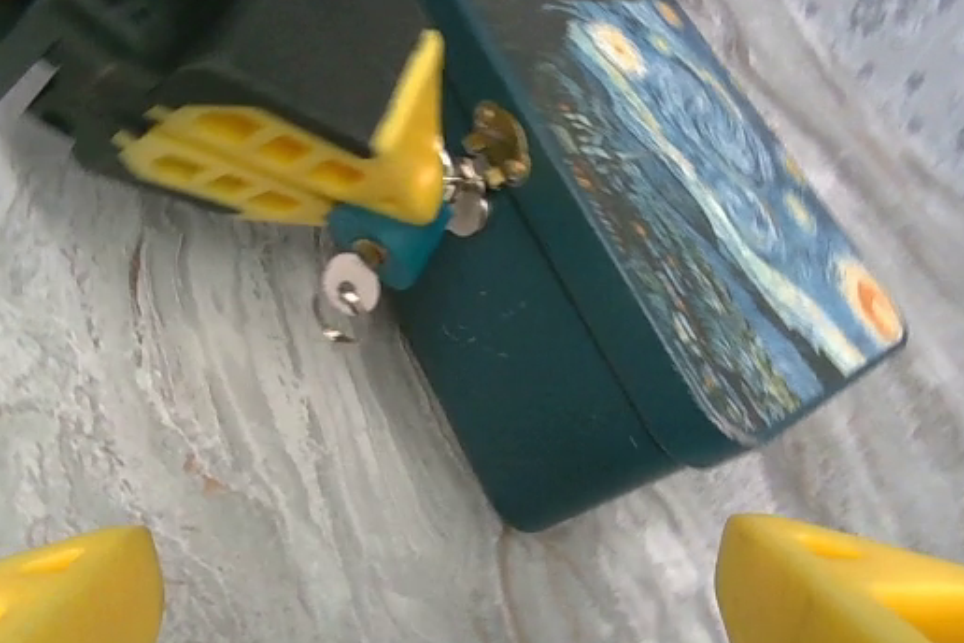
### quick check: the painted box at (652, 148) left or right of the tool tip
Right

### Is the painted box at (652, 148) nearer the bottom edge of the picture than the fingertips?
No

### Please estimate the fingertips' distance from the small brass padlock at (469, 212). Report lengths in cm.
10.6 centimetres

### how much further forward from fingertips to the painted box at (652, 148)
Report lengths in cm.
12.5 centimetres

